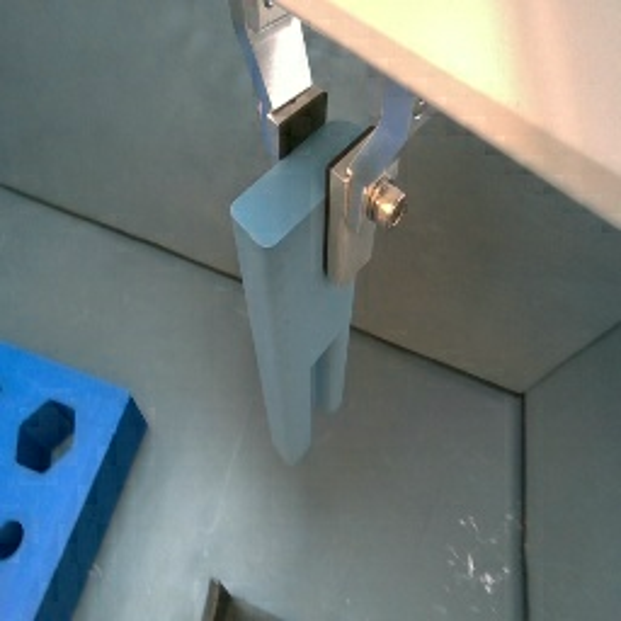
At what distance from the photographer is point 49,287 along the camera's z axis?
1.287 ft

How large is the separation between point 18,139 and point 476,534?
563mm

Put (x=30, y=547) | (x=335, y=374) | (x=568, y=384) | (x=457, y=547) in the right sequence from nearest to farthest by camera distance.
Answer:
(x=335, y=374) < (x=30, y=547) < (x=457, y=547) < (x=568, y=384)

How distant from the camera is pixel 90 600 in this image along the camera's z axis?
0.279 metres

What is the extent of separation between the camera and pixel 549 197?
13.01 inches

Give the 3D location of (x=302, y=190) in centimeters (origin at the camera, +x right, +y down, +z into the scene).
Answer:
(0.0, -3.3, 14.1)

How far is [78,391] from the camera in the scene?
0.294 metres

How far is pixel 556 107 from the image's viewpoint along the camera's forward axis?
62 mm

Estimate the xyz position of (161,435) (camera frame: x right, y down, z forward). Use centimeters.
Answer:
(-12.6, 8.3, 33.5)

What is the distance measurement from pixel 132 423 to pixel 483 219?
334 mm

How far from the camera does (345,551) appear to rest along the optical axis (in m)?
0.305

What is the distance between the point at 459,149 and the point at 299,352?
0.247m

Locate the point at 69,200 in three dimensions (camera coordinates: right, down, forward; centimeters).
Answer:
(-26.7, -9.4, 42.8)

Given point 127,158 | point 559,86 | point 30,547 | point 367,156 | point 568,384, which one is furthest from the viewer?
point 127,158

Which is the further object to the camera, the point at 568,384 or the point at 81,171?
the point at 81,171

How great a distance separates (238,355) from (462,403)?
22.0 centimetres

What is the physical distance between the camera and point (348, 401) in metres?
0.360

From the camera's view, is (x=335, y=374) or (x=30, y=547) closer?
(x=335, y=374)

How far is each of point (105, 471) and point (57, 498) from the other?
3.2cm

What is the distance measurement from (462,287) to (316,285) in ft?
0.802

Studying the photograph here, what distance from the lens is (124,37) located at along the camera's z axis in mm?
383

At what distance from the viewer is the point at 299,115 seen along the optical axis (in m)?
0.145

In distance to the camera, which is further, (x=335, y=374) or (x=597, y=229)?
(x=597, y=229)
